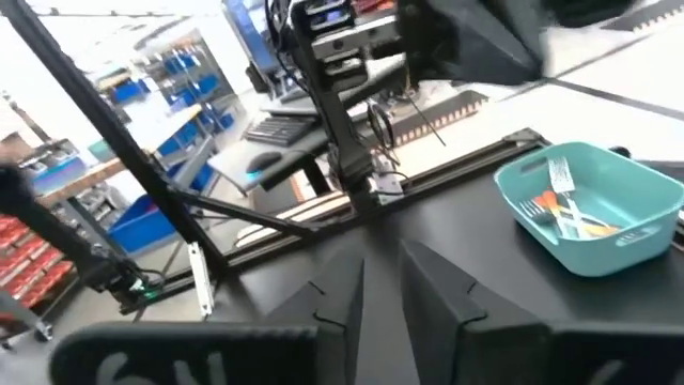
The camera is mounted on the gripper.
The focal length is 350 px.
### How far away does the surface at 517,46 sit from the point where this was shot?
0.15 m from the camera.

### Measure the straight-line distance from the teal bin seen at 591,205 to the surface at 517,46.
Looks like 0.46 m.

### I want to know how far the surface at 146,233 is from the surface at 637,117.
Somewhere around 3.12 m.

